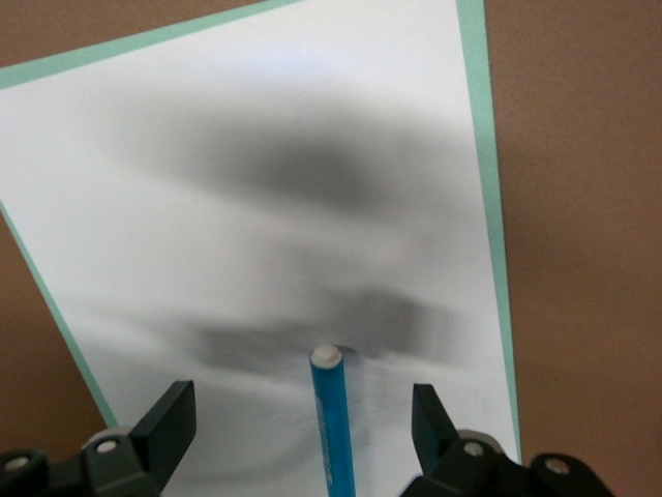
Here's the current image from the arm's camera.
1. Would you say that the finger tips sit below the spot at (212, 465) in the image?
no
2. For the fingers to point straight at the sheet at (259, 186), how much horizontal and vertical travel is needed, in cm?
2.2 centimeters to the left; 8.6 centimeters up
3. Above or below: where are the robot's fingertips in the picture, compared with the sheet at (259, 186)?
below
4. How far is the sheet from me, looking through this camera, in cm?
17.8 centimeters
